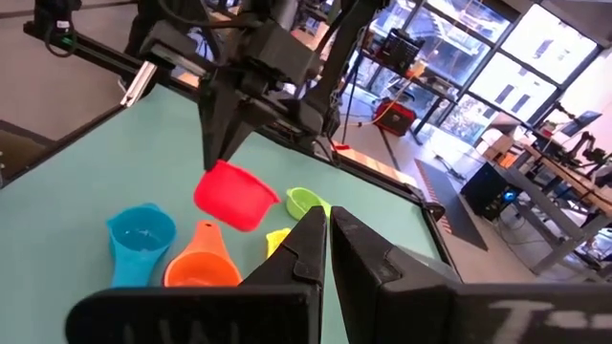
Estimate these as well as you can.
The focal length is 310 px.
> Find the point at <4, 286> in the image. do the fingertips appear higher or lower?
The fingertips are higher in the image.
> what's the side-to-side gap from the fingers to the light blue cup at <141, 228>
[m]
Close to 0.22 metres left.
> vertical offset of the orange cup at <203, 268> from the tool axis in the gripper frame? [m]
You'd move 0.17 metres down.
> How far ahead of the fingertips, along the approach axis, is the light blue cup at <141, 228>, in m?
Approximately 0.24 metres.
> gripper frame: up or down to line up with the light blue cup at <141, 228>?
The gripper should go down.
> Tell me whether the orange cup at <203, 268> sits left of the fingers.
yes
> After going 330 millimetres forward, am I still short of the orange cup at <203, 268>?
no
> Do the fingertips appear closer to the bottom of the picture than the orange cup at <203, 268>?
No.
